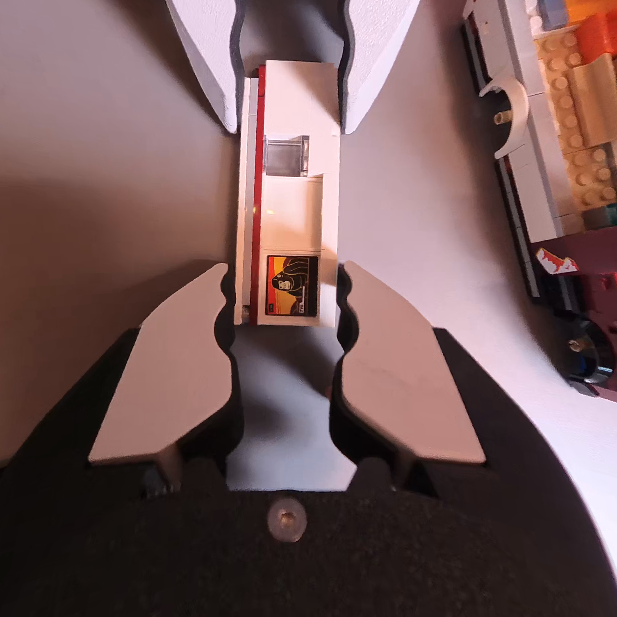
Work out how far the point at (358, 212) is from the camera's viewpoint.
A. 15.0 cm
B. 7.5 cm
A. 15.0 cm
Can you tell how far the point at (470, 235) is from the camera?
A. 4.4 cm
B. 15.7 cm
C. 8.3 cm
B. 15.7 cm
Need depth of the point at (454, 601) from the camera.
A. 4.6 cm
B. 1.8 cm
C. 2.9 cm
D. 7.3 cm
A. 4.6 cm
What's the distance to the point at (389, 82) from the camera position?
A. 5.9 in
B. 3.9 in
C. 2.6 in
A. 5.9 in
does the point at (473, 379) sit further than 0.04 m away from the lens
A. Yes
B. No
A. Yes
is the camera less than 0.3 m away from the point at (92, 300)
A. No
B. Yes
B. Yes
